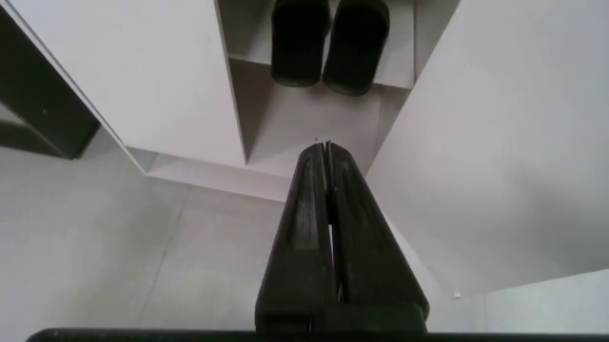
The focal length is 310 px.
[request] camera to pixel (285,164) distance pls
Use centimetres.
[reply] 67.2 centimetres
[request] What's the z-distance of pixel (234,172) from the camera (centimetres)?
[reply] 75.5 centimetres
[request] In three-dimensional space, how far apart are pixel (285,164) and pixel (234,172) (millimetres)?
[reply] 155 millimetres
